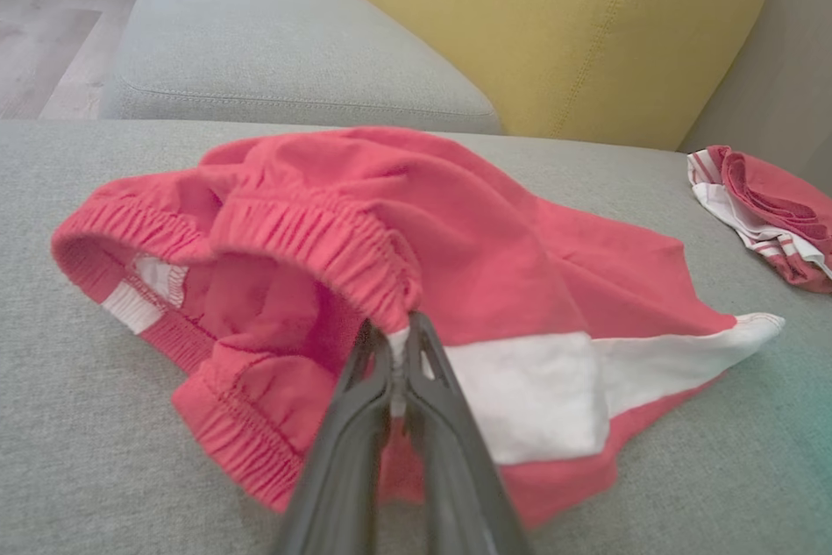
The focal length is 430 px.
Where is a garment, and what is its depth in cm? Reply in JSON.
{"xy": [330, 228], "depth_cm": 10.0}
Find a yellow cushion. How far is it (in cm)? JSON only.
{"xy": [595, 38], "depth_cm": 57.3}
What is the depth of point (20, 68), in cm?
121.7
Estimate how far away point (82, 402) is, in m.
0.156
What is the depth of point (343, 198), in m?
0.109
